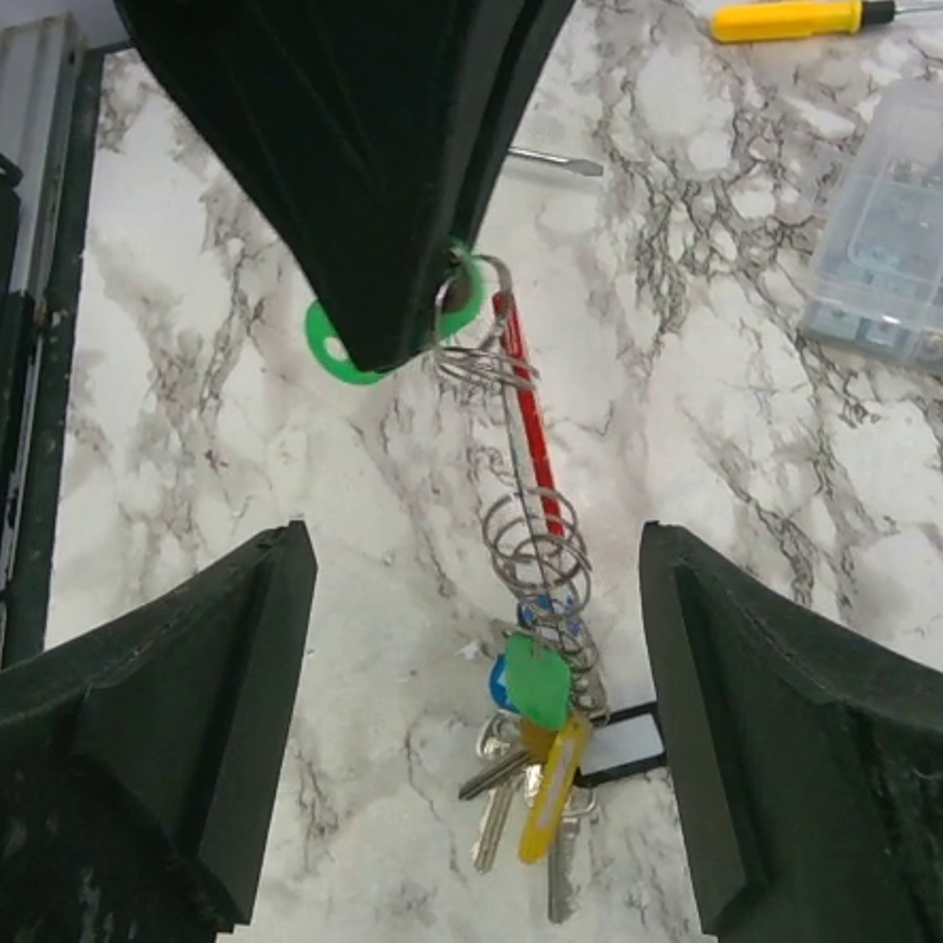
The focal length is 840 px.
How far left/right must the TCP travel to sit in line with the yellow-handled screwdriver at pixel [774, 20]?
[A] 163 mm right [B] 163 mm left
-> [A]
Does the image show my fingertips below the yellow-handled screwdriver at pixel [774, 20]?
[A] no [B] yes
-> [B]
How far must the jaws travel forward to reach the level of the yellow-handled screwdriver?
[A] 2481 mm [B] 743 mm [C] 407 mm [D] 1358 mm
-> [C]
